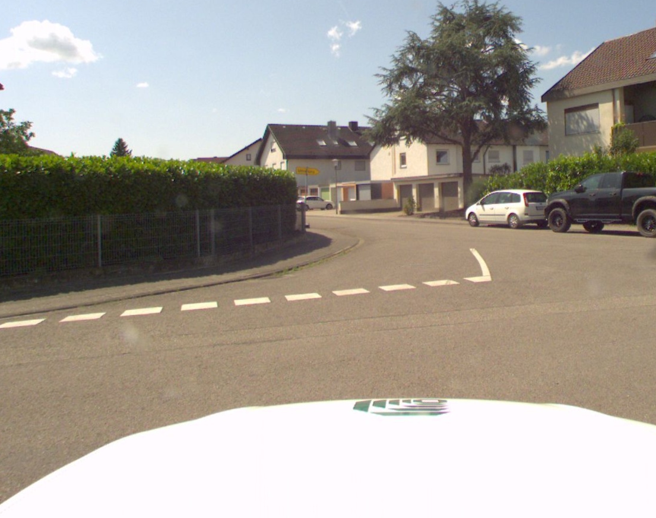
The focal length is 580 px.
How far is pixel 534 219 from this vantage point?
22121 millimetres

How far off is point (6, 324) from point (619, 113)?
92.2 feet

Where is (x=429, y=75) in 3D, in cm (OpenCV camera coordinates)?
(638, -1111, 3389)

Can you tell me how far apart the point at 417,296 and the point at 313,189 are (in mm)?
56388

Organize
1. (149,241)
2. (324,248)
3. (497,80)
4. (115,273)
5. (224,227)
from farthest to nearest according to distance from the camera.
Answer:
(497,80) > (324,248) > (224,227) > (149,241) > (115,273)

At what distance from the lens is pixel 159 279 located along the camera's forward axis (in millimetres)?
11884

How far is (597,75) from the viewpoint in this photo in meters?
29.2

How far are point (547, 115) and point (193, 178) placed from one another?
24891 mm

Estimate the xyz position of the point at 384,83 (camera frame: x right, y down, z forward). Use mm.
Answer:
(3829, -11122, 35849)

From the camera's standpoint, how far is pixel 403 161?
187 feet

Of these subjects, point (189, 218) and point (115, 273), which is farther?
point (189, 218)

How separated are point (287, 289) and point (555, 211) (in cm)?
1313

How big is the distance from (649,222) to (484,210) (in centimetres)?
851

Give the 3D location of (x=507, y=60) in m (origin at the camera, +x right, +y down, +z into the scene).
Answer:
(9.90, -10.64, 29.47)

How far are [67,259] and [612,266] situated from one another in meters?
10.4

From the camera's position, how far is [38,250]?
11802mm

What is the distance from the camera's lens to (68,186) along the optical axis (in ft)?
39.4

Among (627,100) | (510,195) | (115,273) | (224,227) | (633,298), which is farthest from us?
(627,100)

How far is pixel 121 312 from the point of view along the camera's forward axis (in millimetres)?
8709

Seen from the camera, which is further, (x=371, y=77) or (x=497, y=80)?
(x=371, y=77)

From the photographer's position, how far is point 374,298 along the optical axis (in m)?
8.17

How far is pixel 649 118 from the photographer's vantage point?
2709 centimetres
